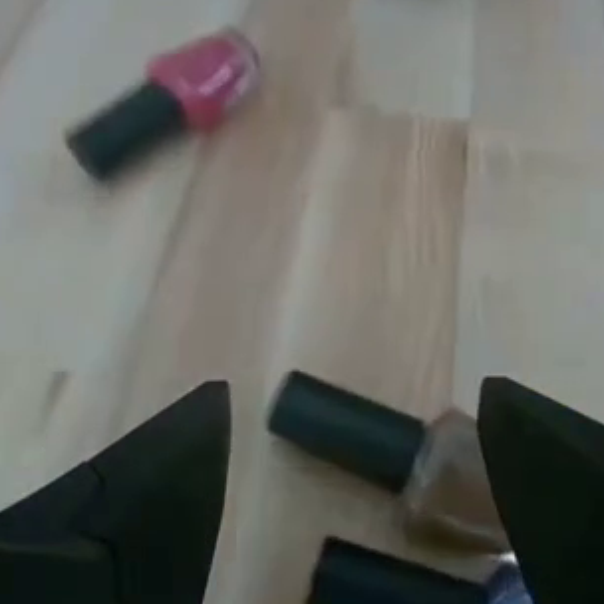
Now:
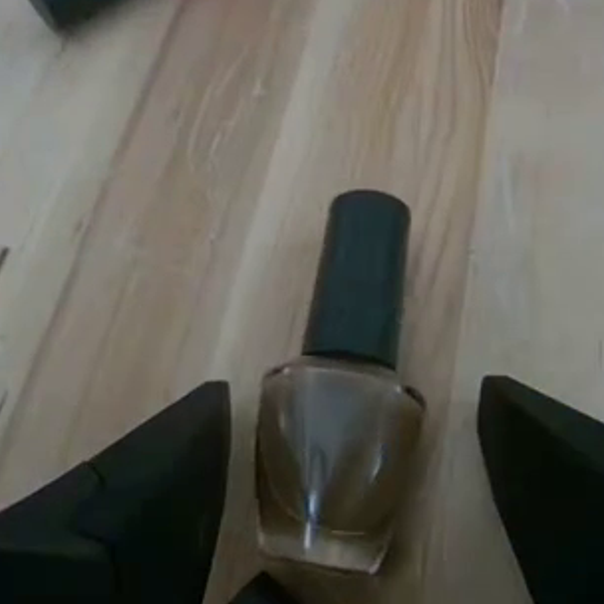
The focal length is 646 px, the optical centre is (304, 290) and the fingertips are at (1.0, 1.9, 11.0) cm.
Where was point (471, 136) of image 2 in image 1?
[448, 266]
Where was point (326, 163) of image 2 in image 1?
[331, 293]
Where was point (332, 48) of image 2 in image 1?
[331, 193]
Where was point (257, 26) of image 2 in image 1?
[268, 175]
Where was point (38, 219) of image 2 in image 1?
[93, 345]
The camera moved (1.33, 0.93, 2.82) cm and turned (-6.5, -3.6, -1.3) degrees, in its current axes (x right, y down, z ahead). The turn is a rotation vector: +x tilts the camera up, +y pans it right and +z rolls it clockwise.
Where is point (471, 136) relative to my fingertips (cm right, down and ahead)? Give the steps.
Same point in image 1: (448, 266)
Lens distortion: small
Without the rotation = (448, 266) rotated by (6.5, 3.6, 1.3) degrees = (494, 195)
Parallax in y = 195 - 136 = 59 px
Pixels from centre = 195 - 290 = -95 px
Depth = (focal length × move down - pixels from centre × move ahead) / parallax = (646 × 0.93 - (-95) × 2.82) / 59 = (600.78 - (-267.9)) / 59 = 868.68 / 59 = 14.7 cm
Right of the camera = (x - centre x) × depth / focal length = (471 - 304) × 14.7 / 646 = 3.8 cm
Down from the camera = (y - centre y) × depth / focal length = (136 - 290) × 14.7 / 646 = -3.5 cm
Offset = (right, down, depth) - fingertips = (3.8, -3.5, 14.7) - (1.0, 1.9, 11.0) = (2.8, -5.4, 3.7) cm
Between the fingers? no
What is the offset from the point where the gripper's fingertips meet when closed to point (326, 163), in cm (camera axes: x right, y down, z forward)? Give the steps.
Same point in image 1: (331, 293)
Lens distortion: small
Without the rotation = (331, 293) rotated by (6.5, 3.6, 1.3) degrees = (373, 220)
Parallax in y = 220 - 163 = 57 px
Pixels from centre = 220 - 290 = -70 px
Depth = (focal length × move down - pixels from centre × move ahead) / parallax = (646 × 0.93 - (-70) × 2.82) / 57 = (600.78 - (-197.4)) / 57 = 798.18 / 57 = 14.0 cm
Right of the camera = (x - centre x) × depth / focal length = (326 - 304) × 14.0 / 646 = 0.5 cm
Down from the camera = (y - centre y) × depth / focal length = (163 - 290) × 14.0 / 646 = -2.8 cm
Offset = (right, down, depth) - fingertips = (0.5, -2.8, 14.0) - (1.0, 1.9, 11.0) = (-0.5, -4.7, 3.0) cm
Between the fingers? no
